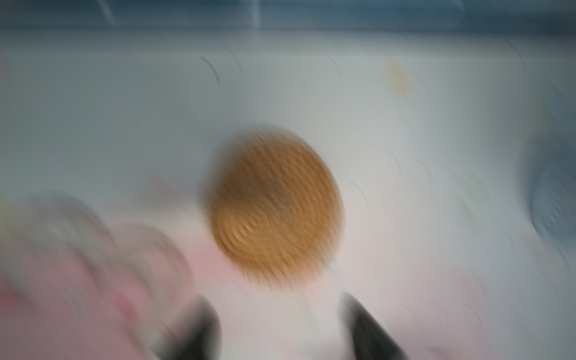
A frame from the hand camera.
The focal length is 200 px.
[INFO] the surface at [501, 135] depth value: 222 mm.
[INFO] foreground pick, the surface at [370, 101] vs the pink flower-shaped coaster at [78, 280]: The pink flower-shaped coaster at [78, 280].
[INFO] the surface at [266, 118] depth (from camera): 170 mm.
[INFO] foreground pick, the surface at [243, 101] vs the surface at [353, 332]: The surface at [353, 332].
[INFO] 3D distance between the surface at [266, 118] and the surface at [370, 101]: 101 mm.
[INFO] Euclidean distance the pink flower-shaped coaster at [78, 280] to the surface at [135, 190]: 67 mm.
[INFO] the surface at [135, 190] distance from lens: 148 mm.
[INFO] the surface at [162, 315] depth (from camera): 148 mm.
